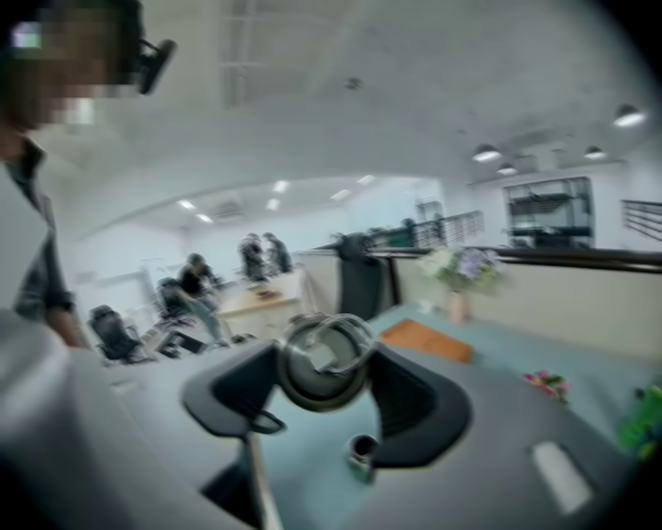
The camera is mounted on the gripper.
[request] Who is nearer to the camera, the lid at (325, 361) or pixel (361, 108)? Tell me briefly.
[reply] I'd say the lid at (325, 361).
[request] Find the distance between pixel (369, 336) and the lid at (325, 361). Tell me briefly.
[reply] The distance is about 0.033 meters.
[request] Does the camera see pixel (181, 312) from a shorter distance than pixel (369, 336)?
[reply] no
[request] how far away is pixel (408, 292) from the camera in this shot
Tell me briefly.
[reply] 0.826 meters, roughly.
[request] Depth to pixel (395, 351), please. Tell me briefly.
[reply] 0.089 meters.
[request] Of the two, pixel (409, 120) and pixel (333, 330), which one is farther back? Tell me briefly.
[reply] Pixel (409, 120) lies farther out.
